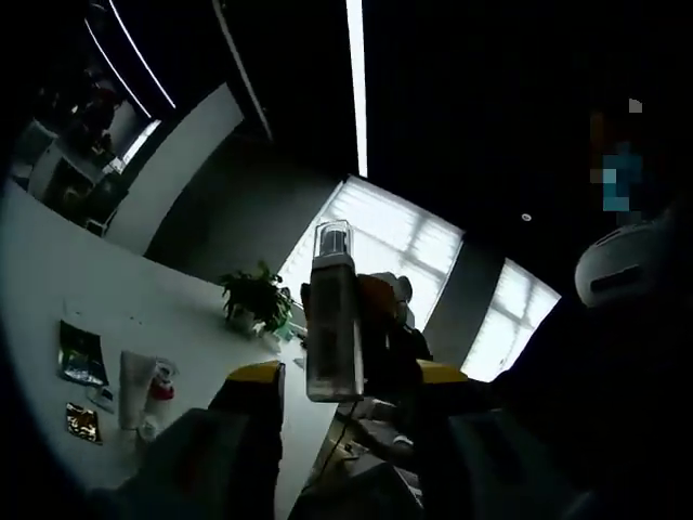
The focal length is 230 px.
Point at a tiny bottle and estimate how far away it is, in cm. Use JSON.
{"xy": [332, 363], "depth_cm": 11.1}
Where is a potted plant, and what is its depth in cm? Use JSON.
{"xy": [256, 298], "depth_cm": 99.3}
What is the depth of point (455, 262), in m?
2.50
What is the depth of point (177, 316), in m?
0.64
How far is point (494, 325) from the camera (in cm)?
227.4
